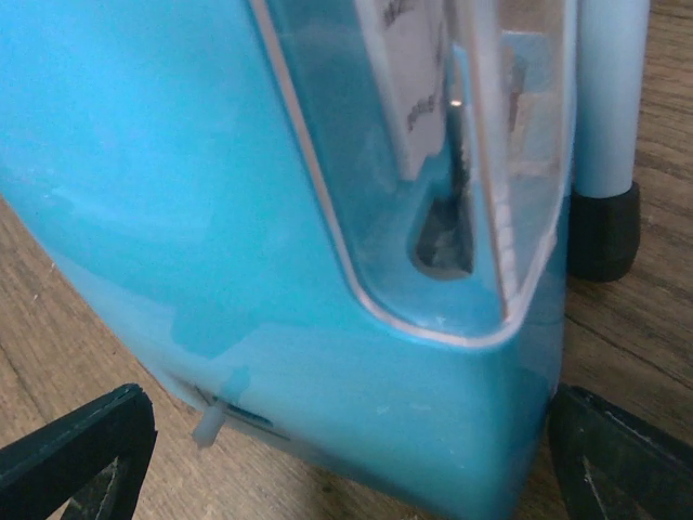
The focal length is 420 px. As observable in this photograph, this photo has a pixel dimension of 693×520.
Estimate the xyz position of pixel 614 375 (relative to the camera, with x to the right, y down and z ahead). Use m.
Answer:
(0.073, 0.031, 0.113)

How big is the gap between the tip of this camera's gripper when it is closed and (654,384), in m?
0.081

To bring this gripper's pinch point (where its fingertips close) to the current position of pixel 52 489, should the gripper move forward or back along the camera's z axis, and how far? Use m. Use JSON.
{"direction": "back", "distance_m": 0.031}

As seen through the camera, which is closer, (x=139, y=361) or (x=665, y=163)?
(x=665, y=163)

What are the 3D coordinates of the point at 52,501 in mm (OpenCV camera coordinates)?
(-45, 37, 64)

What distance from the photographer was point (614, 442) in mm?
72

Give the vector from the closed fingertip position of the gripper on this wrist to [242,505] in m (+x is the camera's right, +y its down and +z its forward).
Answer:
(-0.032, 0.039, 0.031)

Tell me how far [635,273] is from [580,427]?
6.3 cm

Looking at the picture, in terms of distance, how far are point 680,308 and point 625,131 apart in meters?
0.059

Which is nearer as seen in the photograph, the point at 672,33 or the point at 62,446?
the point at 62,446

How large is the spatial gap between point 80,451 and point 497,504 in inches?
3.32

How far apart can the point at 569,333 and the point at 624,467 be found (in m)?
0.056

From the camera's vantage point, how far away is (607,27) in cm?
7.9

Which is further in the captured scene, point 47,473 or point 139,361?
point 139,361

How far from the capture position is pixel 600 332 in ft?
0.389

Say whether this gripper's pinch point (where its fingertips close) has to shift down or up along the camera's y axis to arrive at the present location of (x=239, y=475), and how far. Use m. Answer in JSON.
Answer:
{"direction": "down", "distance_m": 0.032}

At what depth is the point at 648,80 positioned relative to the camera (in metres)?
0.148

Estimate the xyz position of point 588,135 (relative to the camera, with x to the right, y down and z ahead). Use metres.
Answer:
(0.053, -0.027, 0.091)

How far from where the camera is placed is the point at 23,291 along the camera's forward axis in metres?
0.192

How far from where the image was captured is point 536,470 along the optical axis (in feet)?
0.358

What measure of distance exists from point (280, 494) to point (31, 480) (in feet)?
0.258

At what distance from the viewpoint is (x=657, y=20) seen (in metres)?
0.158

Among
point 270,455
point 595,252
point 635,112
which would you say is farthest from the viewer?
point 270,455

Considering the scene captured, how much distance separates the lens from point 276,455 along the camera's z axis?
12.9 cm

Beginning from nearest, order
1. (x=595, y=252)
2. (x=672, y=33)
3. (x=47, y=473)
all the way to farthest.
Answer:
(x=47, y=473) → (x=595, y=252) → (x=672, y=33)

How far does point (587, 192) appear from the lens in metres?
0.099
